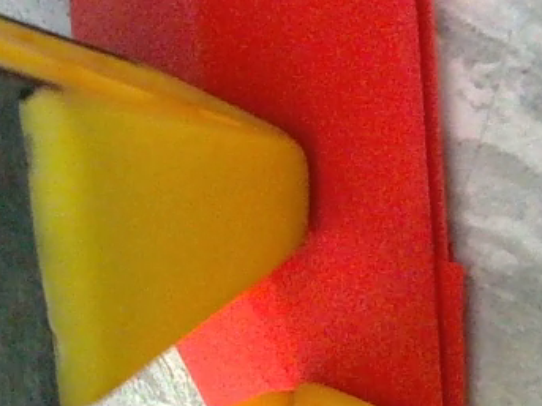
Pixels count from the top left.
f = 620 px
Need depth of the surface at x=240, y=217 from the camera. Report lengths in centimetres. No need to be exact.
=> I'd estimate 8 centimetres.
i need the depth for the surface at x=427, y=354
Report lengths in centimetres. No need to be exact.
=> About 7 centimetres from the camera.
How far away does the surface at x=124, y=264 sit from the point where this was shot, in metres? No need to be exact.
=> Looks like 0.07 metres.
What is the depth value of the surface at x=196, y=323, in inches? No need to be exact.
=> Looks like 3 inches.
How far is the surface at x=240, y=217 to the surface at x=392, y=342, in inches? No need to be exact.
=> Somewhere around 1 inch.
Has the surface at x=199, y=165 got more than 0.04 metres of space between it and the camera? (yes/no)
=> yes
